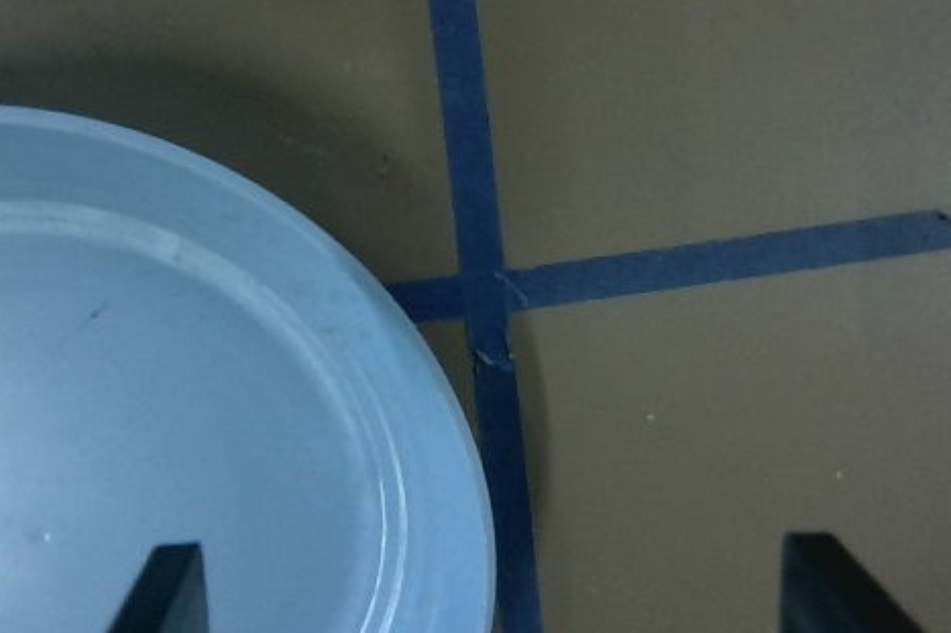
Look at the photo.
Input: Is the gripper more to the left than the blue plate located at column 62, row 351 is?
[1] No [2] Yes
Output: [1] No
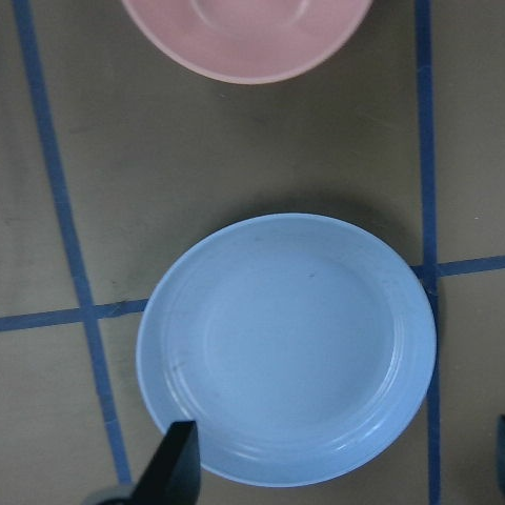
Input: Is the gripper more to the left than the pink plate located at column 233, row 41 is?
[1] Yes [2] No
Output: [2] No
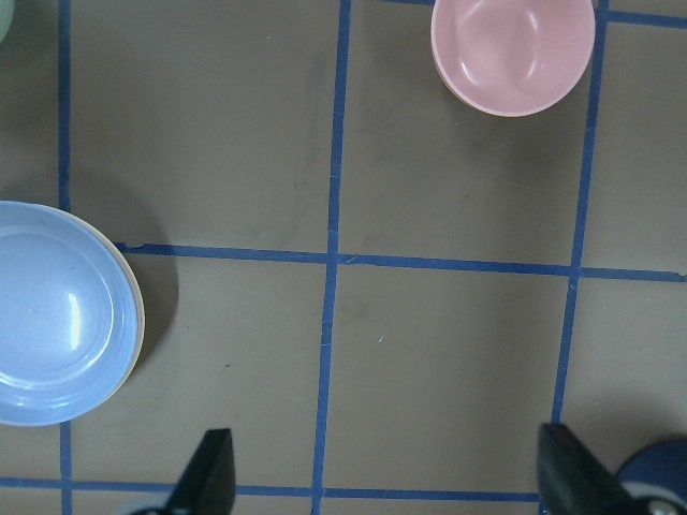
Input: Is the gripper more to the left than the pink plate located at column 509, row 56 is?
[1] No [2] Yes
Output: [2] Yes
